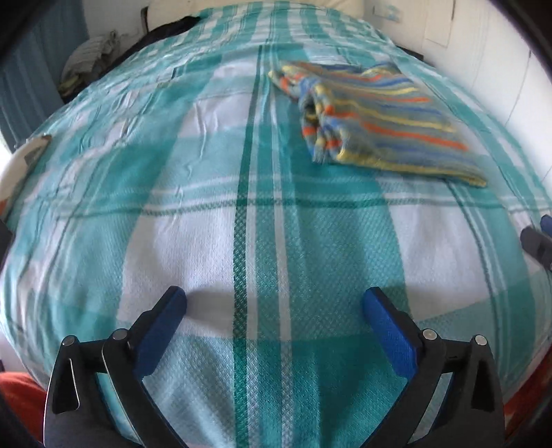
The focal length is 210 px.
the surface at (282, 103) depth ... 8 in
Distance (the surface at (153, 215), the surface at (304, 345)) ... 5 in
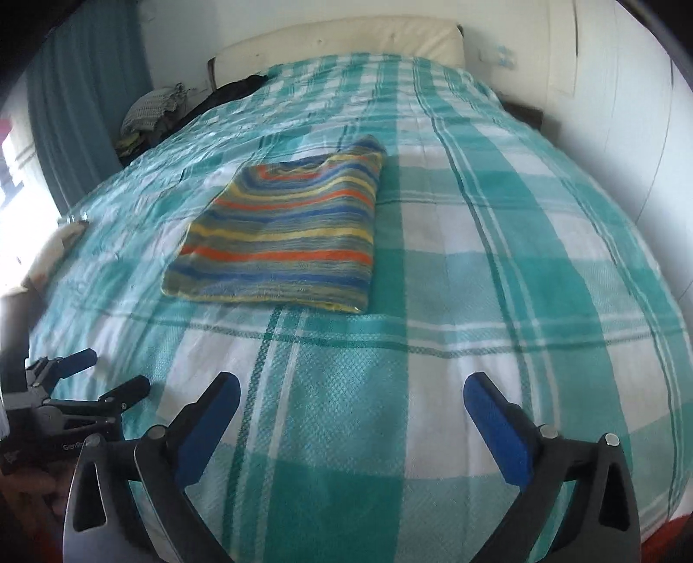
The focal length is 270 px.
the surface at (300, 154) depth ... 14 in
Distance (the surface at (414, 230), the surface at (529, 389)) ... 6 in
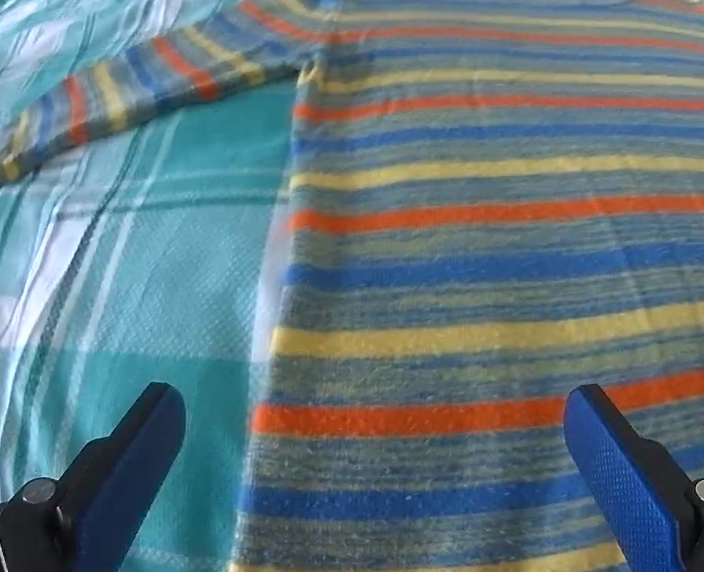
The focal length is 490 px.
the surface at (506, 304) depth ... 7 in
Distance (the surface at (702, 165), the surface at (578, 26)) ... 6 in
